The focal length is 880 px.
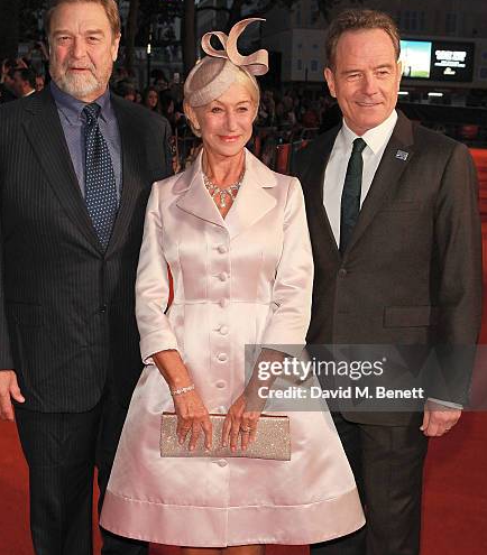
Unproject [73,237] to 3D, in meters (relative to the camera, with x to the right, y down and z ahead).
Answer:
(-0.56, -0.13, 2.89)

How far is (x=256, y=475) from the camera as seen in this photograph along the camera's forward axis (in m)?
2.69

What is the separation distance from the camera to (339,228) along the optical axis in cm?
284

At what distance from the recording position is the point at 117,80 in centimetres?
1554

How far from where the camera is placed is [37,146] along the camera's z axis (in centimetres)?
291

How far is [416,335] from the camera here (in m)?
2.85

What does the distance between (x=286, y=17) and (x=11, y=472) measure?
60197 millimetres

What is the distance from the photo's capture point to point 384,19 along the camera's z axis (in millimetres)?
2749

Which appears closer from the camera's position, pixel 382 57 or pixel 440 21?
pixel 382 57

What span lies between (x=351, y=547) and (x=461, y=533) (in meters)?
1.44

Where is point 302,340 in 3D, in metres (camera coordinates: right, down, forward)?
(0.18, 0.19, 2.68)

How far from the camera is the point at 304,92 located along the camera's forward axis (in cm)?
3981

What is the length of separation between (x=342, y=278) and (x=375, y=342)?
0.79 feet

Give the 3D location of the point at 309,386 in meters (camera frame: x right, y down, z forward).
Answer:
(0.20, 0.33, 2.67)

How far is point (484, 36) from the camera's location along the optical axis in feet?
212

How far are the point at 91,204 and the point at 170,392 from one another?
70cm

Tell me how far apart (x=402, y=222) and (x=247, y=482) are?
94 cm

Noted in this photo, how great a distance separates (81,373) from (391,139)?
1289mm

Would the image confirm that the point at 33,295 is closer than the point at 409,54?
Yes

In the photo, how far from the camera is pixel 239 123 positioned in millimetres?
2620

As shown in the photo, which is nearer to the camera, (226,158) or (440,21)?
(226,158)
